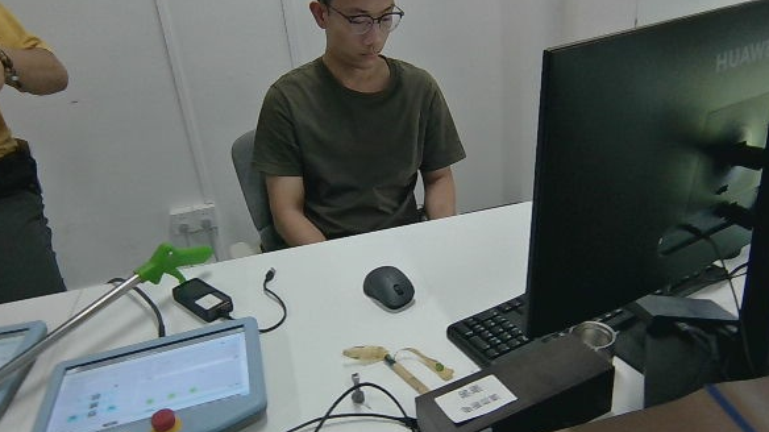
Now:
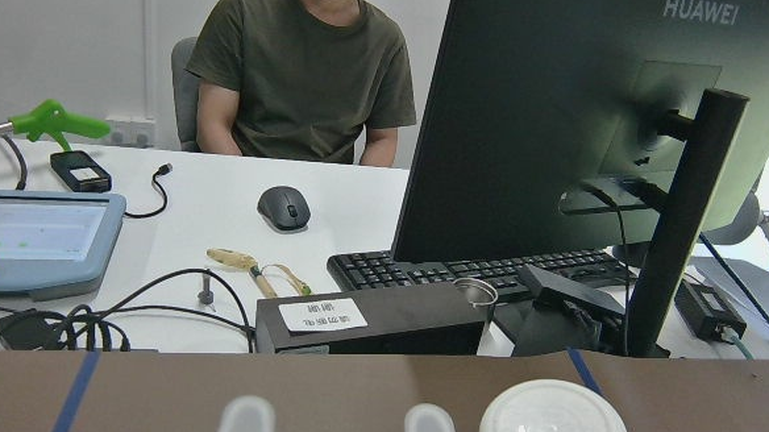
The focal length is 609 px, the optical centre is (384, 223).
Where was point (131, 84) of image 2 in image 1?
[184, 177]
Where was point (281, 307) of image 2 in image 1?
[437, 400]
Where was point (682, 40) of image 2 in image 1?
[736, 84]
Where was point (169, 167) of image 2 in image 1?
[273, 271]
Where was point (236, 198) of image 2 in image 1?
[342, 286]
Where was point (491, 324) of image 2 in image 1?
[614, 359]
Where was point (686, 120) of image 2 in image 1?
[756, 149]
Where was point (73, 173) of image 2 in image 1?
[198, 303]
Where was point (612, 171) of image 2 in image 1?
[698, 207]
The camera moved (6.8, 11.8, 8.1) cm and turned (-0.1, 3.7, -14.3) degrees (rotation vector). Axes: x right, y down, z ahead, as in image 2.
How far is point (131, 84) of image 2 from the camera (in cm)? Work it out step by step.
Same point in image 1: (184, 177)
Lens distortion: small
Without the rotation = (184, 177) rotated by (0.1, -3.7, 14.3) degrees = (158, 121)
Shift in y = 121 - 84 = 37 px
Pixels from centre = 121 - 223 = -102 px
Depth = (focal length * move down - pixels from centre * move ahead) / shift = (609 * 11.8 - (-102) * 8.1) / 37 = (7186.2 - (-826.2)) / 37 = 8012.4 / 37 = 216.6 cm
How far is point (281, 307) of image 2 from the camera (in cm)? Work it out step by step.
Same point in image 1: (437, 400)
Lens distortion: small
Without the rotation = (437, 400) rotated by (0.1, -3.7, 14.3) degrees = (353, 401)
Shift in y = 401 - 307 = 94 px
Pixels from centre = 401 - 223 = 178 px
Depth = (focal length * move down - pixels from centre * move ahead) / shift = (609 * 11.8 - 178 * 8.1) / 94 = (7186.2 - 1441.8) / 94 = 5744.4 / 94 = 61.1 cm
